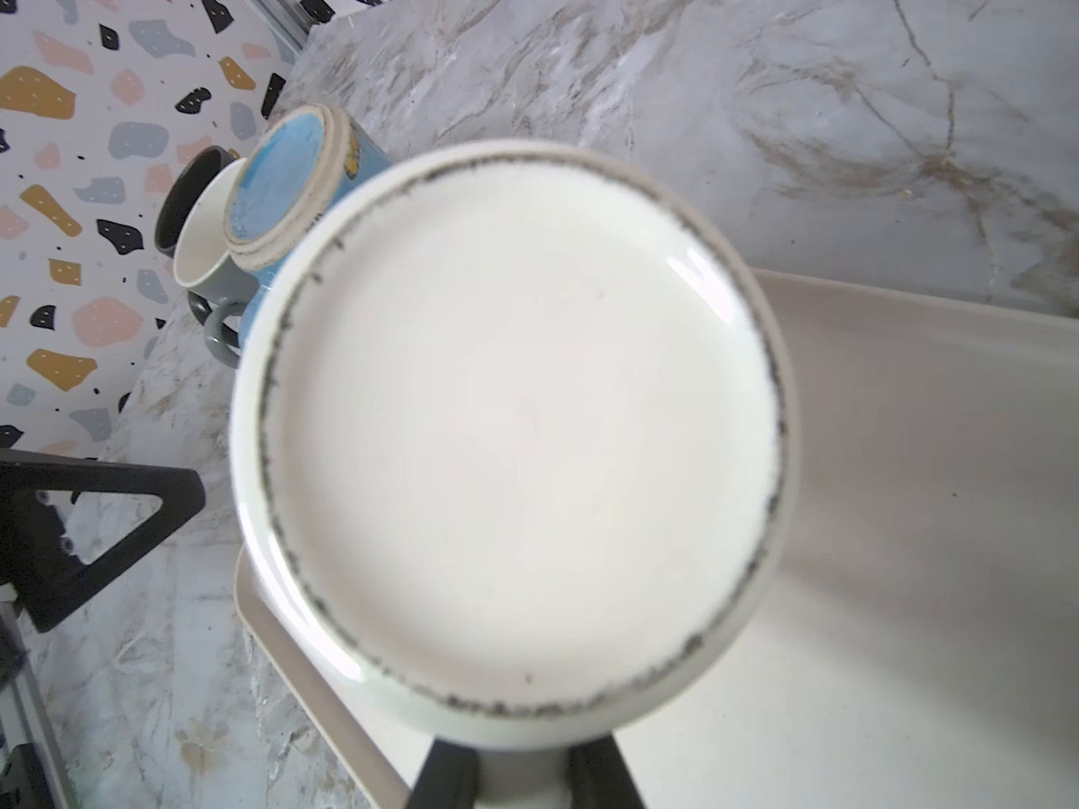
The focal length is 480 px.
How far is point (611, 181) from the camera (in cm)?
6.3
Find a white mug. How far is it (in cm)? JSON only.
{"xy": [512, 436], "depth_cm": 6.3}
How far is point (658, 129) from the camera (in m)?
0.268
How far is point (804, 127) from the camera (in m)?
0.225
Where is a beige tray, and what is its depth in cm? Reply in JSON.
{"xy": [965, 689], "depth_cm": 14.3}
